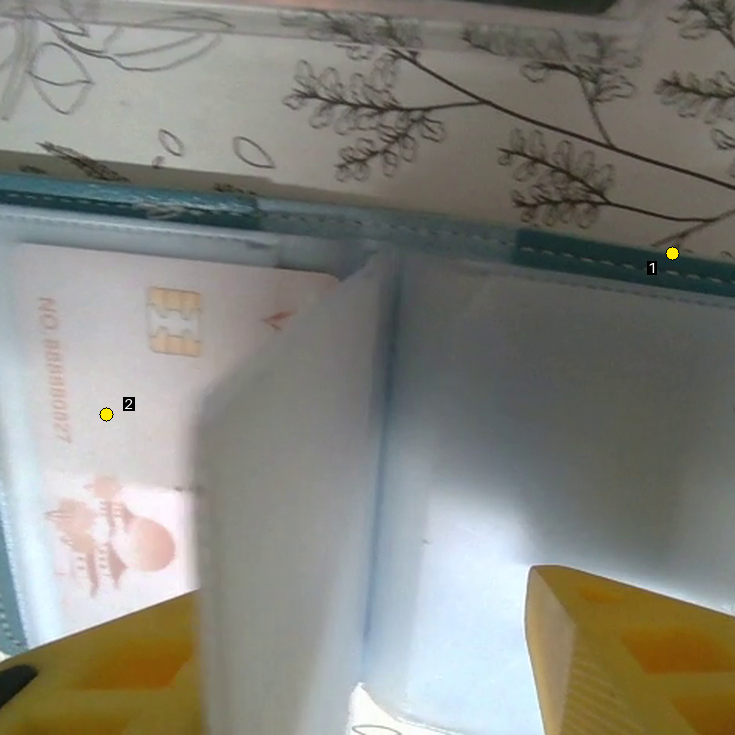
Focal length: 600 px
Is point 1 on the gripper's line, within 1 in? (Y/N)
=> N.
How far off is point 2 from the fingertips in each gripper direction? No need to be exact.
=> 2 in left, 1 in up, 1 in forward.
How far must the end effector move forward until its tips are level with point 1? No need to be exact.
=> Approx. 1 in.
